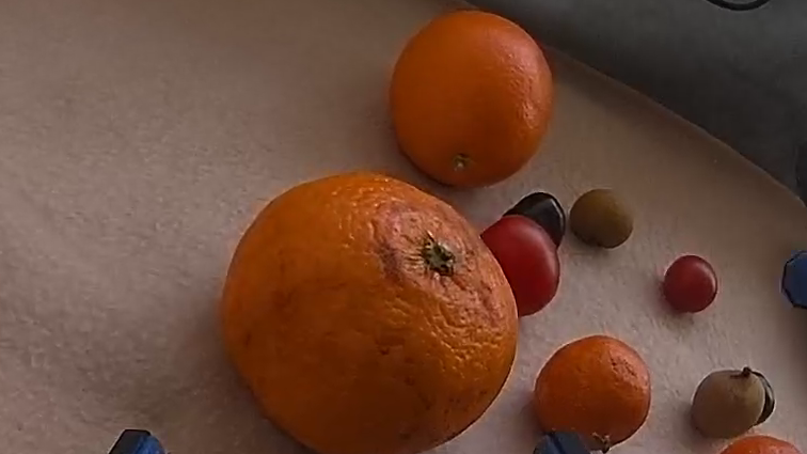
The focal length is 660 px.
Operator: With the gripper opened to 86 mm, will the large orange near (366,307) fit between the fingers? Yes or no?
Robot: yes
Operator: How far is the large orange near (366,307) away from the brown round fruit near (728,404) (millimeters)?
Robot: 166
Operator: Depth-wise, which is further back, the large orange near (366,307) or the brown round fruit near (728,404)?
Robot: brown round fruit
